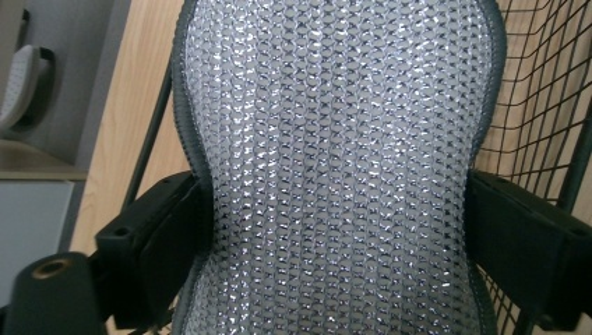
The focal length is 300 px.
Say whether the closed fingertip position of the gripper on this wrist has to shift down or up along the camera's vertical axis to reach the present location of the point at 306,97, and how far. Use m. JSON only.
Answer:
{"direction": "up", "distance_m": 0.026}

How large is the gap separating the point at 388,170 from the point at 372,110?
16 millimetres

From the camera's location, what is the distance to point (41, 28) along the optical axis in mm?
1456

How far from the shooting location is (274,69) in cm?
7.7

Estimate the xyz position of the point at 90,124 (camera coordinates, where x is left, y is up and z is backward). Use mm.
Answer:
(868, 180, -1266)

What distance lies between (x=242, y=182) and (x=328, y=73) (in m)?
0.036

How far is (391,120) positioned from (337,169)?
0.019 metres

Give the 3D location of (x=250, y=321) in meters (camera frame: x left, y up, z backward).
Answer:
(0.012, -0.041, -0.080)

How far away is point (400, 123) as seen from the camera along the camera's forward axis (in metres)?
0.078

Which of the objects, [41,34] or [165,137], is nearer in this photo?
[165,137]

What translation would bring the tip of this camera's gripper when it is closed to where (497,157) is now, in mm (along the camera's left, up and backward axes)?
(-104, 14, -57)

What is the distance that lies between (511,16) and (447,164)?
0.493ft

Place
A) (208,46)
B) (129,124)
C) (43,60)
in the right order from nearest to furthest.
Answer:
(208,46) → (129,124) → (43,60)

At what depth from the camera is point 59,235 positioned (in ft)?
3.989

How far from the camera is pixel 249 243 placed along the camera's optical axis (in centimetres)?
8.1

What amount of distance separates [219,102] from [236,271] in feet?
0.148

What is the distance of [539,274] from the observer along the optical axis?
63 millimetres

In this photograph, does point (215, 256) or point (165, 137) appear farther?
point (165, 137)

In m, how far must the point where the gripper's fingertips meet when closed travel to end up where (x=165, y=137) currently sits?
0.214

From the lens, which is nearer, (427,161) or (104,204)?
(427,161)

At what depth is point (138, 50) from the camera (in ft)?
0.987

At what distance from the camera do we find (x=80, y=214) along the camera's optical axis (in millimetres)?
326

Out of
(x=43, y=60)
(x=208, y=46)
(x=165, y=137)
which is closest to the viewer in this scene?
(x=208, y=46)

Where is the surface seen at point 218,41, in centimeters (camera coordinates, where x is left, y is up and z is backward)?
(2.0, 3.2, -7.7)

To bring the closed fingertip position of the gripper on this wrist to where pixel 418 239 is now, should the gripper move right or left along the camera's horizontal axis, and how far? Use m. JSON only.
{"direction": "right", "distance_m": 0.023}

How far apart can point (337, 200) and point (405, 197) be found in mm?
18

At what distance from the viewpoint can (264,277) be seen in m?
0.080
